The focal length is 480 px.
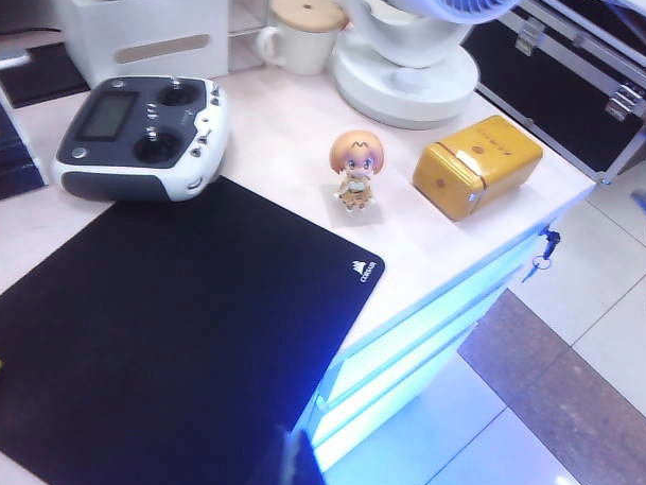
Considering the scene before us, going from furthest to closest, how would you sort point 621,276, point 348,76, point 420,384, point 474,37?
point 474,37
point 621,276
point 420,384
point 348,76

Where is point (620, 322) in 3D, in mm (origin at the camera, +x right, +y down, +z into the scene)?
(901, 242, 1441)

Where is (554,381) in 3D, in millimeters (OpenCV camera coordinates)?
(623, 375, 1284)

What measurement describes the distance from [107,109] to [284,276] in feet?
0.859

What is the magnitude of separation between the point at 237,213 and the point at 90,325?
17.6cm

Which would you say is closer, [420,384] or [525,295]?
[420,384]

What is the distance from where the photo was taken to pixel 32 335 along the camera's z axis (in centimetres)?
40.1

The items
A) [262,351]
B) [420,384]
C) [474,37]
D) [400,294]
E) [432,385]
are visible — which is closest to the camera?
[262,351]

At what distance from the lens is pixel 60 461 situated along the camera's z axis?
0.347 metres

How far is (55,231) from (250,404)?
0.836ft

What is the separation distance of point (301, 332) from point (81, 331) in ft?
0.603

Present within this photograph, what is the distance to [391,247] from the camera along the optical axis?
20.55 inches

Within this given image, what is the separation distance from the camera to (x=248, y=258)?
48.0 centimetres

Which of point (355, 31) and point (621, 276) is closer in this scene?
point (355, 31)

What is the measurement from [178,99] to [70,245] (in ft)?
0.629

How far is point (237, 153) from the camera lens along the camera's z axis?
0.579m

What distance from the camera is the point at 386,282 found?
491 millimetres

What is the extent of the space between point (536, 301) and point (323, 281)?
1.169 m

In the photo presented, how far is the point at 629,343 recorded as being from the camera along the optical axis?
1.397m

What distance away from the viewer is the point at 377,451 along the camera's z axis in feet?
3.653

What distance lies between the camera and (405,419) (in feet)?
3.823

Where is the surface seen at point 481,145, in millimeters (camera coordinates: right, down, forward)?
(185, -113, 559)

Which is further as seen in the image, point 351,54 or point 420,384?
point 420,384
